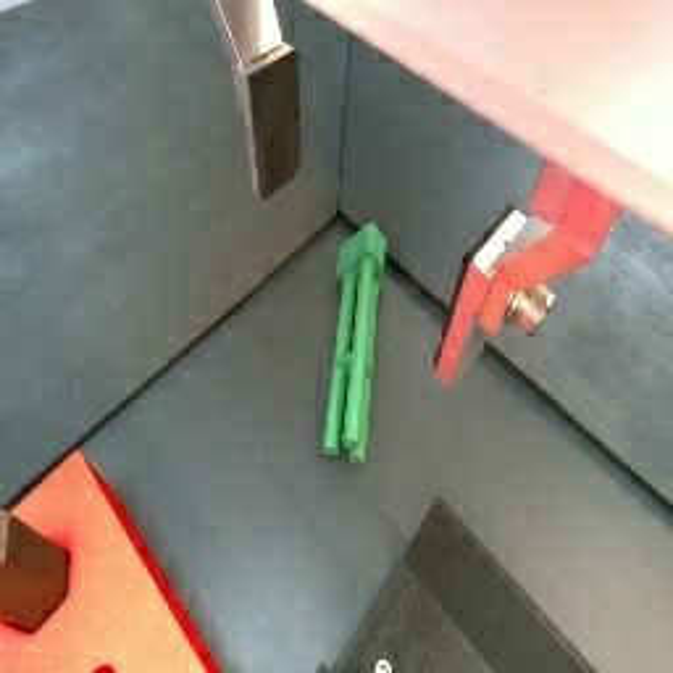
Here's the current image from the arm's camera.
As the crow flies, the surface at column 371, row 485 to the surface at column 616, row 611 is 6.4in.
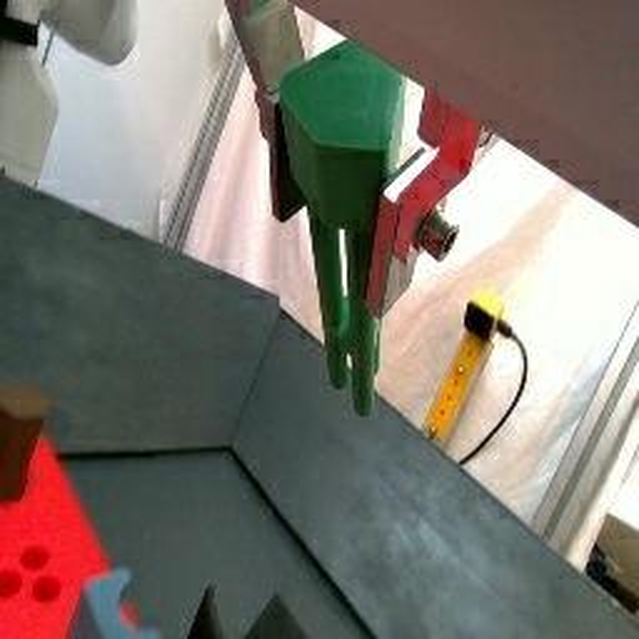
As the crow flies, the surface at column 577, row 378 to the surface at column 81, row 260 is 25.5in.
